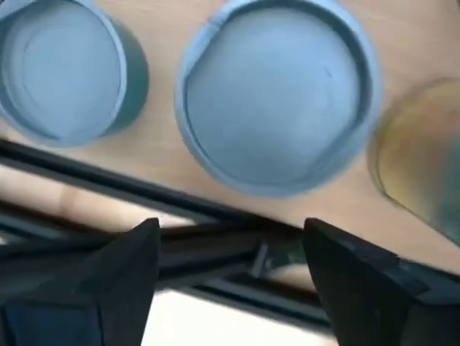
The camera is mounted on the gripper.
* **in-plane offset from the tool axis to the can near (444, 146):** Right 67 millimeters, up 29 millimeters
